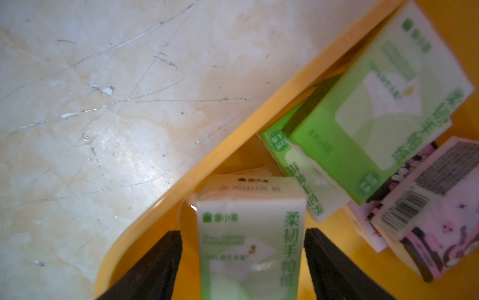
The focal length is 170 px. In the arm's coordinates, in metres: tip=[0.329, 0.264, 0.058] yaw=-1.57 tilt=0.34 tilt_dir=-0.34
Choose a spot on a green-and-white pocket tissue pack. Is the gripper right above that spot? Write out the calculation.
Green-and-white pocket tissue pack: at (250, 208)
Where the gripper would land: (241, 244)
Error right in the picture: about 0.002 m
Error up in the picture: about 0.027 m
Picture right, in the arm's axes = (cos(yaw), sin(yaw)) = (cos(-1.57), sin(-1.57)) = (0.001, -1.000)
Picture up, in the arm's axes = (-sin(yaw), cos(yaw)) = (1.000, 0.001)
Move = error right * picture right + error up * picture up = 0.002 * (0.001, -1.000) + 0.027 * (1.000, 0.001) = (0.027, -0.002) m
Target = tip + move = (0.329, 0.264) + (0.027, -0.002) = (0.356, 0.262) m
Distance to move = sqrt(0.027^2 + (-0.002)^2) = 0.027 m
Lined up (within 0.02 m)? 0.027 >= 0.02, so no
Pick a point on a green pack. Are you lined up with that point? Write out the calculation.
Green pack: at (396, 96)
Where the gripper would land: (241, 244)
Error right in the picture: about 0.070 m
Error up in the picture: about 0.075 m
Picture right, in the arm's axes = (cos(yaw), sin(yaw)) = (cos(-1.57), sin(-1.57)) = (0.001, -1.000)
Picture up, in the arm's axes = (-sin(yaw), cos(yaw)) = (1.000, 0.001)
Move = error right * picture right + error up * picture up = 0.070 * (0.001, -1.000) + 0.075 * (1.000, 0.001) = (0.075, -0.070) m
Target = tip + move = (0.329, 0.264) + (0.075, -0.070) = (0.404, 0.194) m
Distance to move = sqrt(0.075^2 + (-0.070)^2) = 0.103 m
Lined up (within 0.02 m)? 0.103 >= 0.02, so no
